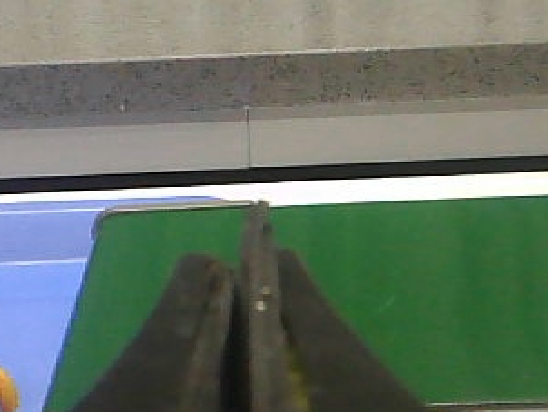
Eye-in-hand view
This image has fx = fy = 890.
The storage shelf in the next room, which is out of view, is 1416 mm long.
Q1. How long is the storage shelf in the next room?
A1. The storage shelf is 1416 mm long.

Q2. Which has the larger distance to the camera, point [302, 107] or point [489, 307]? Tell me briefly.
A2. Probably point [302, 107].

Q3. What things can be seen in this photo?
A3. There is a dark gripper, a flat green surface, a blue area, a speckled grey ledge and part of a rounded orange-yellow object.

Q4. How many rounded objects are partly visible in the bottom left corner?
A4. Just one

Q5. Which is the closer of the two, point [476, 39] or the point located at [452, 291]? Tell me briefly.
A5. The point located at [452, 291] is closer.

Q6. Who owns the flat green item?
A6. The photo can't tell us who owns it.

